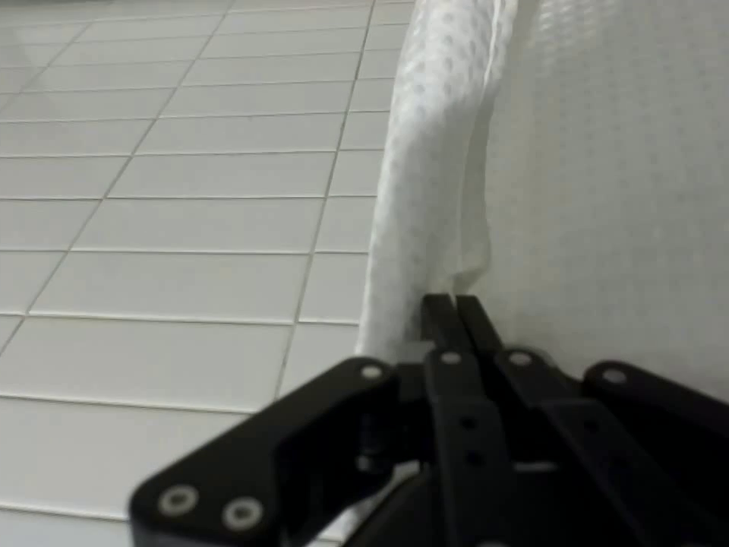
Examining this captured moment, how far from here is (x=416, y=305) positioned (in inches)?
6.61

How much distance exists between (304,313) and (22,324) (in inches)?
9.53

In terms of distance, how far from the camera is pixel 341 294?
44.6 cm

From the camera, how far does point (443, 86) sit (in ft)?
0.55

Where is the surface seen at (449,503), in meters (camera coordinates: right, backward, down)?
(0.011, -0.075, 0.031)

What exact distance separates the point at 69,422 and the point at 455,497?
392 mm

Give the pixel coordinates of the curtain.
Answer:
(649, 190)

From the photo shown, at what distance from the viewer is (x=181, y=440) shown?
37.2 centimetres

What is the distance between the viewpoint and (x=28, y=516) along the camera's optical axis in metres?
0.35

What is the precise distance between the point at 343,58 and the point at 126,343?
491 mm

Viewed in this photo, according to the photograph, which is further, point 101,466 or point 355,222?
point 355,222

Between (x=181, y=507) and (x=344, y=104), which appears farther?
(x=344, y=104)

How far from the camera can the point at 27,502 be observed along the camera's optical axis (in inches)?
13.92

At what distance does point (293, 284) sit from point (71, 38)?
72.4cm

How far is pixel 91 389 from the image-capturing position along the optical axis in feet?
1.34

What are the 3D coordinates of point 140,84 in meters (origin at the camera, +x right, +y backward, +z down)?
(-0.305, -0.752, -0.257)

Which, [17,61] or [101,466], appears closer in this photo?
[101,466]

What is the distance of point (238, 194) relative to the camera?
555mm
